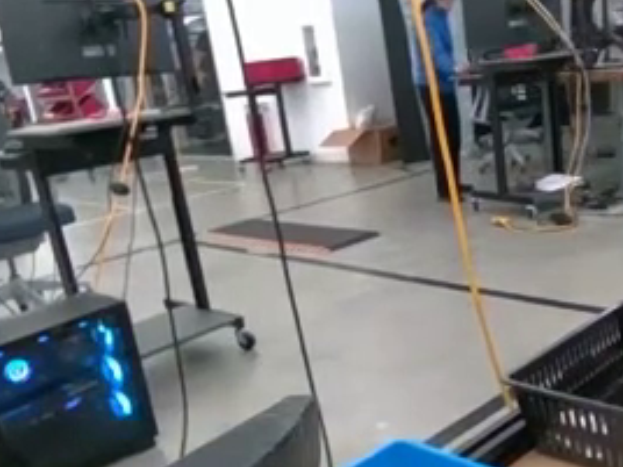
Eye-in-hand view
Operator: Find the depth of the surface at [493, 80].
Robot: Somewhere near 3.81 m.
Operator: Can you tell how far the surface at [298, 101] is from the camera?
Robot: It's about 5.56 m away.
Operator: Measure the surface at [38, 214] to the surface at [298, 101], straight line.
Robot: Looks like 2.89 m.
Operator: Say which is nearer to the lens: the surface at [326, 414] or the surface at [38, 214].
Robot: That would be the surface at [326, 414].
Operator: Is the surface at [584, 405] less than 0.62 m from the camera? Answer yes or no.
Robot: Yes.
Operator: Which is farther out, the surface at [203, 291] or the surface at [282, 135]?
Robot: The surface at [282, 135] sits farther back.
